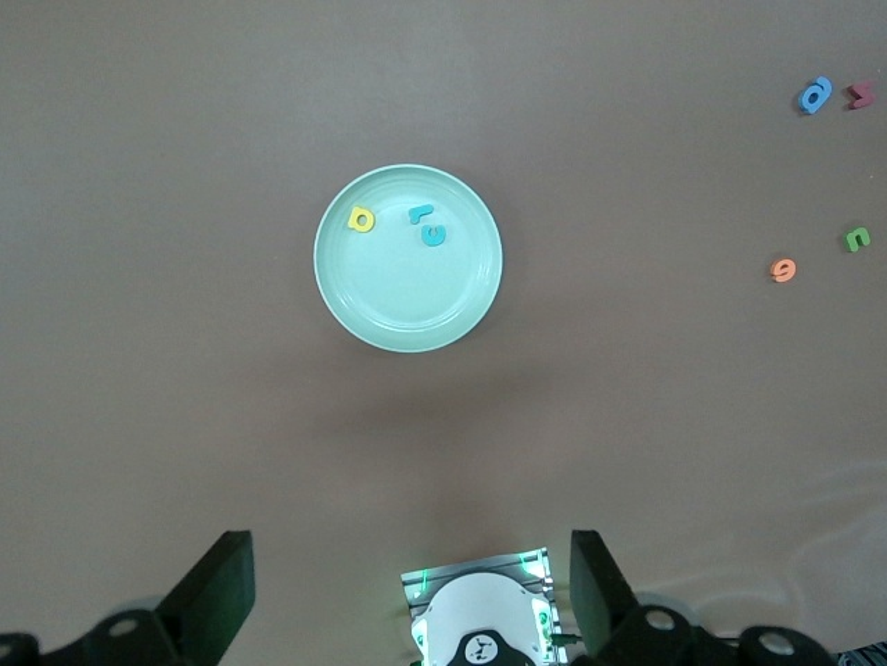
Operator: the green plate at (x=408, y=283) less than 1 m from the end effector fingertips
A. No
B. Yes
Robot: B. Yes
